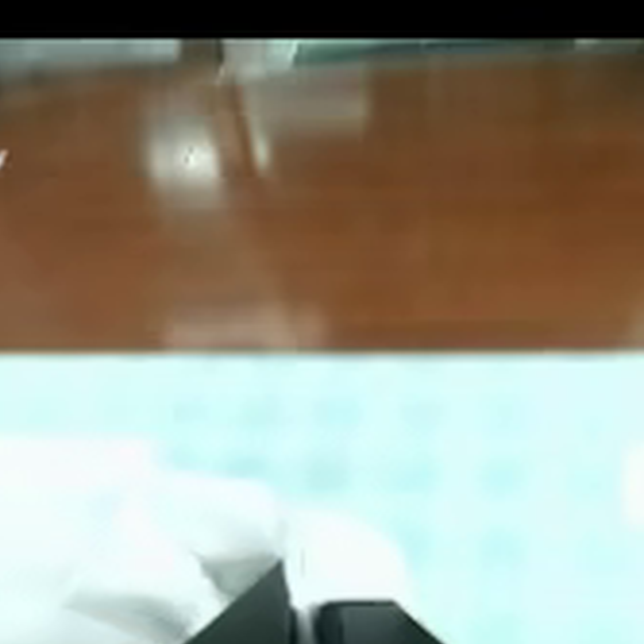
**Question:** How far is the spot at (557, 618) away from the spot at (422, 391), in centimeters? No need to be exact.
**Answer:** 26cm

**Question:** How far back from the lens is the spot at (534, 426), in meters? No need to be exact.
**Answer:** 0.79m

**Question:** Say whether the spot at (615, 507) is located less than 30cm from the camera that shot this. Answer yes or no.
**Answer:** No

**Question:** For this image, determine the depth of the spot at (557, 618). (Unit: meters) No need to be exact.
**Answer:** 0.64m

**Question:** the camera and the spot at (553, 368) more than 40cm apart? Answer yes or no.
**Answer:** Yes

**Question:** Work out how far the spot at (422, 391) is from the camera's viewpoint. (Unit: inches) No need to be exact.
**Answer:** 33in

